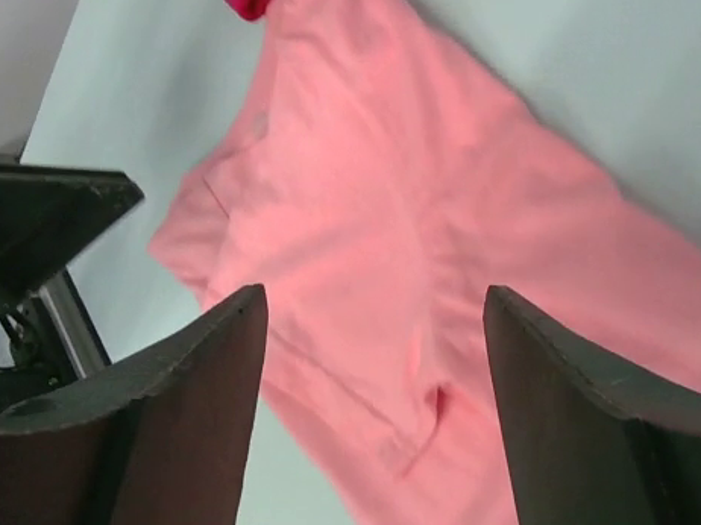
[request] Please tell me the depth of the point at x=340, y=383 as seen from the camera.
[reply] It's about 318 mm away.
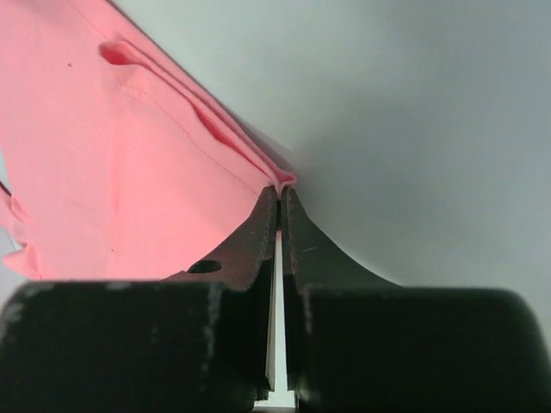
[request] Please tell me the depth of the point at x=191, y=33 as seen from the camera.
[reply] It's about 149 mm away.
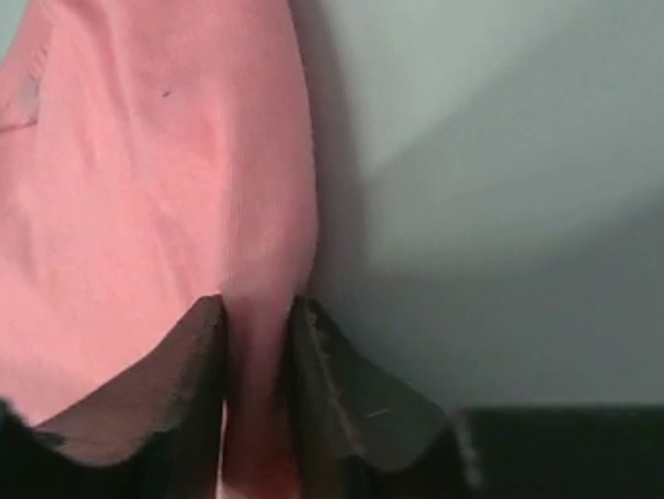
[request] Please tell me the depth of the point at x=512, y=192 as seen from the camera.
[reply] It's about 122 mm away.
